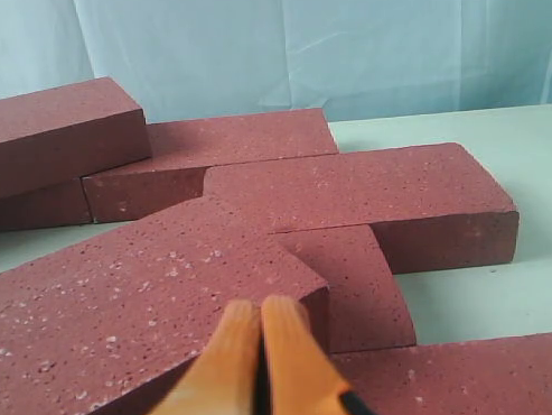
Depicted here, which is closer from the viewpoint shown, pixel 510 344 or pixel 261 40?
pixel 510 344

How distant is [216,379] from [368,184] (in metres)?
0.388

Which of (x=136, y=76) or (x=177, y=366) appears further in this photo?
(x=136, y=76)

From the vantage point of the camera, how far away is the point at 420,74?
0.710 m

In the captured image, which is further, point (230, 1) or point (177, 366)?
point (230, 1)

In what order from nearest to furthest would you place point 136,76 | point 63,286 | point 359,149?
point 63,286 < point 359,149 < point 136,76

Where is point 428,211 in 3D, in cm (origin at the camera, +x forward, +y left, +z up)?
(41.9, -11.5, -0.3)

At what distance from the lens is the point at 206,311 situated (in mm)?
263

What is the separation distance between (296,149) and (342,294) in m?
0.214

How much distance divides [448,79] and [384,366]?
0.515 m

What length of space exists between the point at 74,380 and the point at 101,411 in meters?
0.020

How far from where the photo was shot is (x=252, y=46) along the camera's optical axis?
68.5 centimetres

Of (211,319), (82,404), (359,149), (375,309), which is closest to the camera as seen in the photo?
(82,404)

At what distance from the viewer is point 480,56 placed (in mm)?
701

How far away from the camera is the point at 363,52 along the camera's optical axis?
27.30 inches

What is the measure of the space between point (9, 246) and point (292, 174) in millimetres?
267

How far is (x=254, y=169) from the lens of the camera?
1.626ft

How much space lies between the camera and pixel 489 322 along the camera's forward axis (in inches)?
15.32

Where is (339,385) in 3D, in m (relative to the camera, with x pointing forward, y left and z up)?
(0.084, -0.010, -0.027)

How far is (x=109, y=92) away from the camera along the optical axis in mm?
552

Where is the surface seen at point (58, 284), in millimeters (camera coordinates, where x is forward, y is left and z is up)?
(290, 114, -40)

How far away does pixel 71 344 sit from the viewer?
0.251 metres

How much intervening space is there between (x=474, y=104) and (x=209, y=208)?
51.3cm
